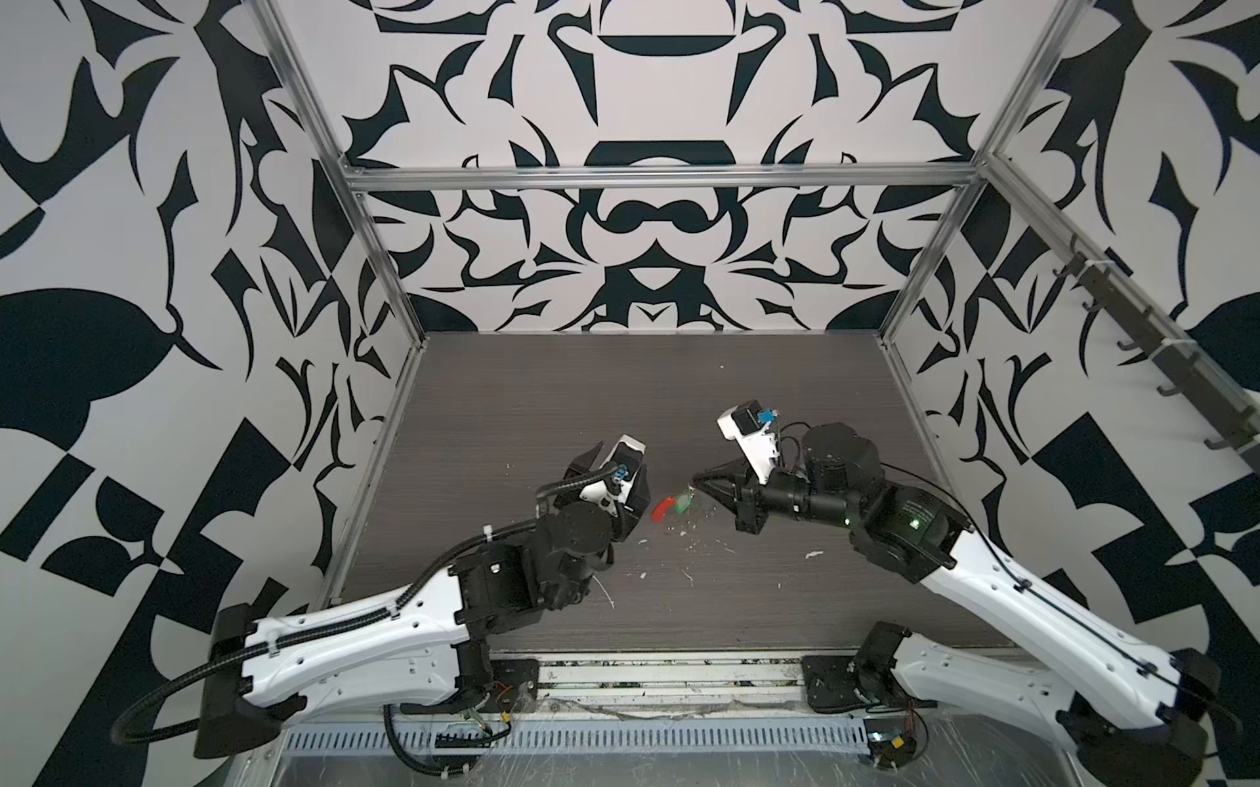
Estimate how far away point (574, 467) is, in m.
0.597
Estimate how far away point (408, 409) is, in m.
1.115
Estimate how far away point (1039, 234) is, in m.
0.788
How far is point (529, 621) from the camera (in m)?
0.506
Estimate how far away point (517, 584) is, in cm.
49.9
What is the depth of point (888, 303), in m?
1.204
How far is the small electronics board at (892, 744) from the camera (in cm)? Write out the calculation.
Actual size ≈ 7.2 cm
Edge pixels: (866, 744), (918, 744)
Apparent size = 918 - 866 = 52 px
Focal length ≈ 500 px
Depth = focal length * actual size / apparent size = 500 * 7.2 / 52 = 69.2 cm
